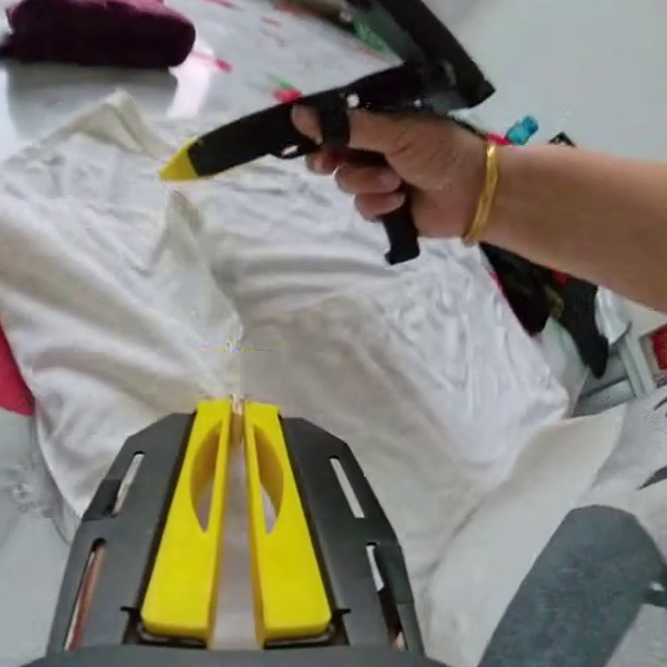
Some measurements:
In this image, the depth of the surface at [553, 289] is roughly 82 centimeters.
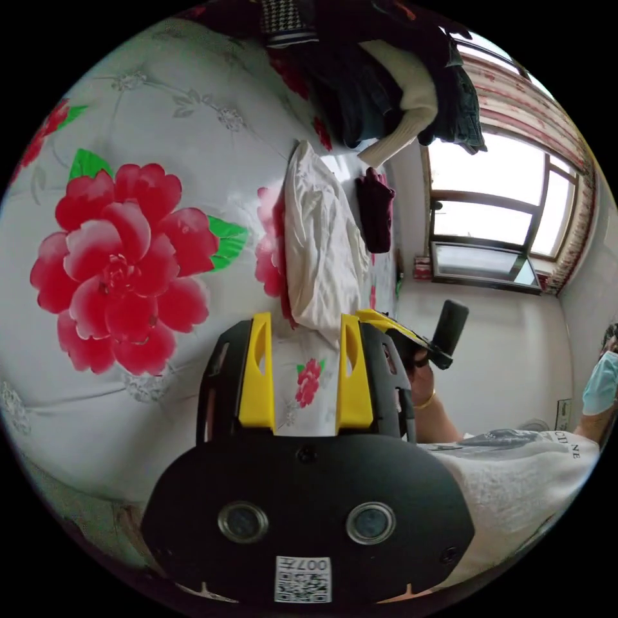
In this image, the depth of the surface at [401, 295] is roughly 255 centimeters.
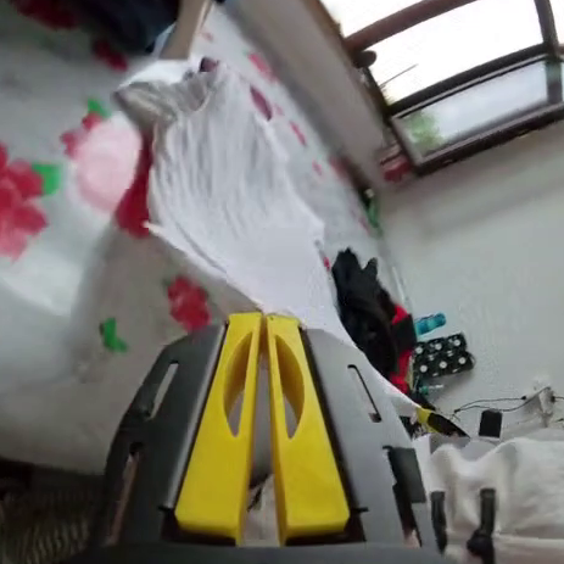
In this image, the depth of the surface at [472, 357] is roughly 197 centimeters.
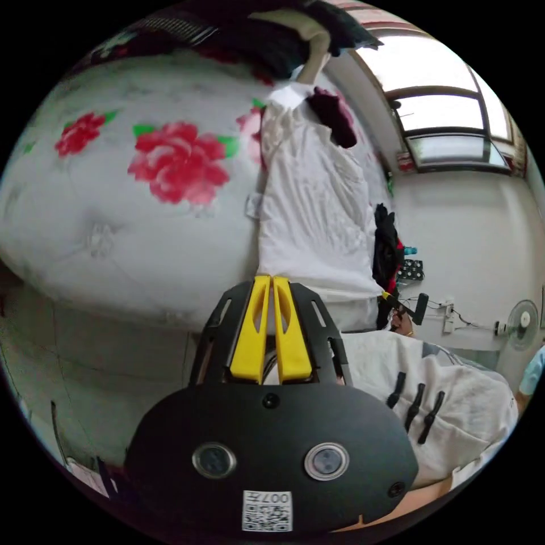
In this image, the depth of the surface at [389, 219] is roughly 92 centimeters.
